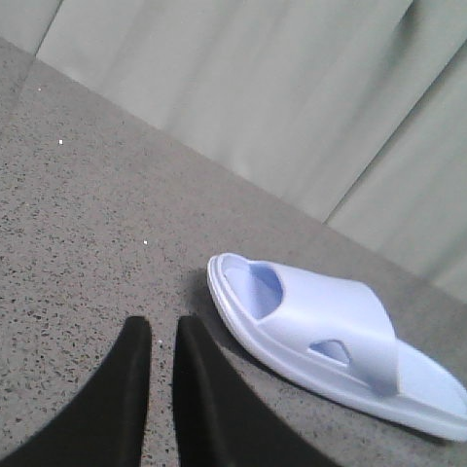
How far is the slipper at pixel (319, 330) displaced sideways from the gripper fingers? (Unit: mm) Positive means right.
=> 100
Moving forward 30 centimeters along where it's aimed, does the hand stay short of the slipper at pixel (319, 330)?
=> nope
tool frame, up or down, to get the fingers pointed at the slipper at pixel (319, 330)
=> down
